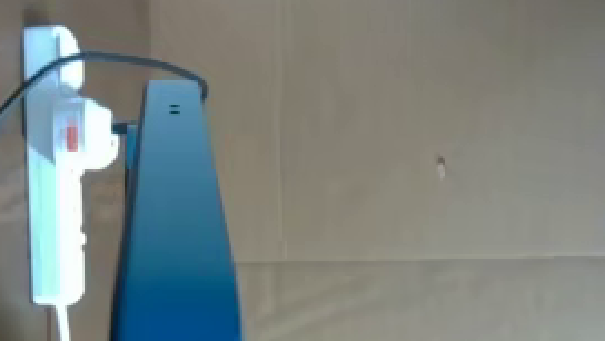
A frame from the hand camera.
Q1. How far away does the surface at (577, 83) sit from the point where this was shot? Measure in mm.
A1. I'd say 912 millimetres.

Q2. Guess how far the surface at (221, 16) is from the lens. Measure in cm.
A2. Estimated at 95.9 centimetres.

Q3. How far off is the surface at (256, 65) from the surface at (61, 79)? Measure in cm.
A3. I get 45.8 centimetres.

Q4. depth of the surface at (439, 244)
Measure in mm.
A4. Estimated at 919 millimetres.

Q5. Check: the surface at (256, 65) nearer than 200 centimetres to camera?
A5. yes

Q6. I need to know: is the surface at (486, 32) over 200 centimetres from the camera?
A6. no

